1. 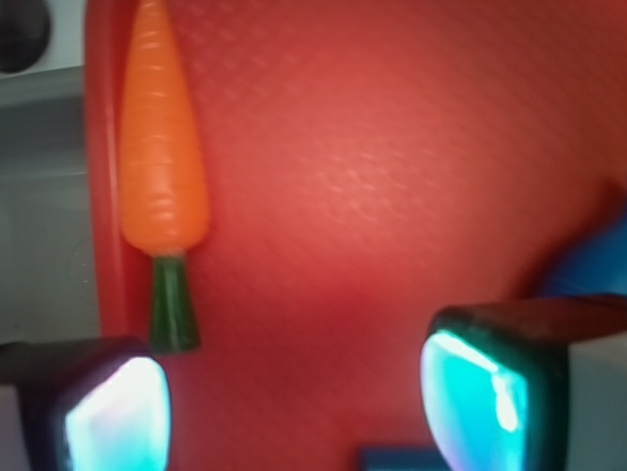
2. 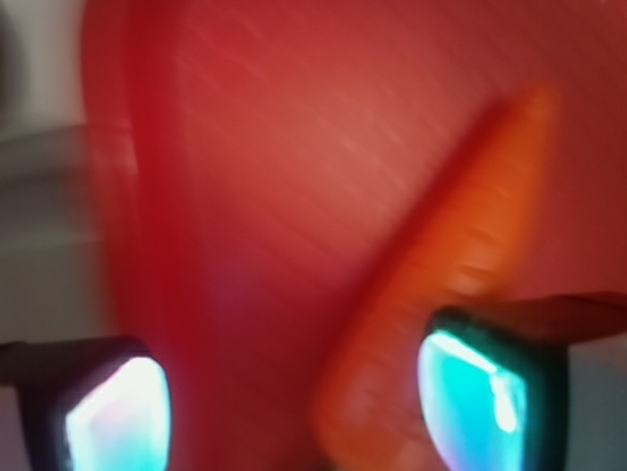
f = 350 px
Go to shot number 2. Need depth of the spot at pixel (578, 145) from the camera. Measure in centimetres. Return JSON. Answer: {"value_cm": 10.1}
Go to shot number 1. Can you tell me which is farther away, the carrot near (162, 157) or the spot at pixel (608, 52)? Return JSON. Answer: {"value": "spot at pixel (608, 52)"}
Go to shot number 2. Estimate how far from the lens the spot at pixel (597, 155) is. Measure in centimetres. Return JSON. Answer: {"value_cm": 10.1}
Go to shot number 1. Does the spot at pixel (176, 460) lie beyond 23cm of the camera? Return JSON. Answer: {"value": false}
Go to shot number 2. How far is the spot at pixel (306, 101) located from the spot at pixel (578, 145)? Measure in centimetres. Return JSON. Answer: {"value_cm": 8.1}
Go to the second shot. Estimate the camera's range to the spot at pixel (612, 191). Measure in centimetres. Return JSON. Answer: {"value_cm": 10.3}
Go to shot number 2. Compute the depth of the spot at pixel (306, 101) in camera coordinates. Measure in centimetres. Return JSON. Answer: {"value_cm": 9.6}
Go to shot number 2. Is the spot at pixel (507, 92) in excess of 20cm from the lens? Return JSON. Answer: {"value": false}
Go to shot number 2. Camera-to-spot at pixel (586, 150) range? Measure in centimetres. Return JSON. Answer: {"value_cm": 10.1}
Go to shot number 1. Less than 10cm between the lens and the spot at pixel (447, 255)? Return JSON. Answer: {"value": false}
